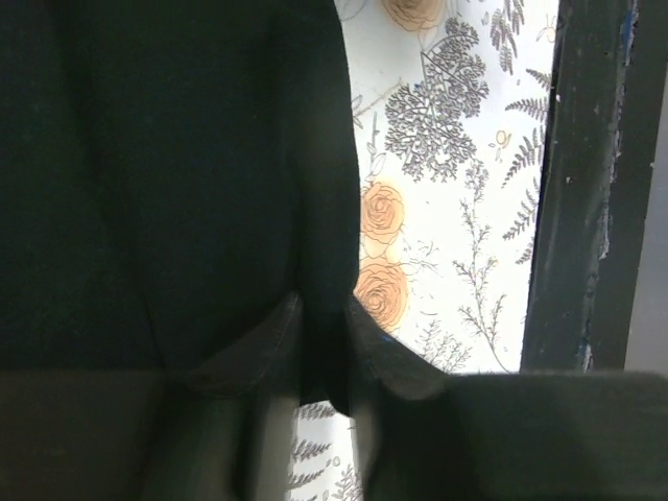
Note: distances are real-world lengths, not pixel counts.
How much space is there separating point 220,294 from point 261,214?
3.5 centimetres

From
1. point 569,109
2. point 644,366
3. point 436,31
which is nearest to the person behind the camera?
point 436,31

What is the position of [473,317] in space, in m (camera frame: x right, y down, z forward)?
(0.083, 0.036, 0.230)

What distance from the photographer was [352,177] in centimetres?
17.8

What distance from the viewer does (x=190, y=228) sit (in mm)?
150

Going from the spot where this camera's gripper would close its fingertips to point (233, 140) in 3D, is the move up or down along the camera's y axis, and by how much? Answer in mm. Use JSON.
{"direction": "up", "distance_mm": 61}

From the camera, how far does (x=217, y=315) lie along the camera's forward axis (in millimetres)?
155

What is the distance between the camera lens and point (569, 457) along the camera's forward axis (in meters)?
0.030

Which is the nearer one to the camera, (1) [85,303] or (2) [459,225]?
(1) [85,303]

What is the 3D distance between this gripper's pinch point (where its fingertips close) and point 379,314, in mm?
58

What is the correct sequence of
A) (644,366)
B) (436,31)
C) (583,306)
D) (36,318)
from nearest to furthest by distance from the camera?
1. (36,318)
2. (436,31)
3. (583,306)
4. (644,366)

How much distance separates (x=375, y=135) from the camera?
188 millimetres

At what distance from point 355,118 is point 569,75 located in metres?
0.162

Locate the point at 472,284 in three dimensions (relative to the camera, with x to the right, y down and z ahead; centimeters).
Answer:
(8.1, 1.7, 22.7)

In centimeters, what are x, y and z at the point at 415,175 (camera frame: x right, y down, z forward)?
(4.4, -3.8, 20.1)

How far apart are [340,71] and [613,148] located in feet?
0.724

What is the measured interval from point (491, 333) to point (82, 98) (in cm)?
22.8

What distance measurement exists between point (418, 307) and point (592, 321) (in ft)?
0.538

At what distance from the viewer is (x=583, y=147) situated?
26.5cm

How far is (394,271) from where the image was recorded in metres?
0.201

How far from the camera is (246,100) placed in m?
0.155

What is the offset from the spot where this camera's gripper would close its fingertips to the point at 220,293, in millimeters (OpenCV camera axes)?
(-38, -3, 6)

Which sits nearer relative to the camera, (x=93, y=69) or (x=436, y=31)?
(x=93, y=69)

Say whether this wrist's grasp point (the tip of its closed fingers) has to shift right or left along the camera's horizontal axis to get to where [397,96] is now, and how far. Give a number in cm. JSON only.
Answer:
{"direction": "right", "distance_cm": 3.5}

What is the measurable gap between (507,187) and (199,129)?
17.2 cm

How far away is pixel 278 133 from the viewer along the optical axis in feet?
0.532

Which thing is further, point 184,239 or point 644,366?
point 644,366
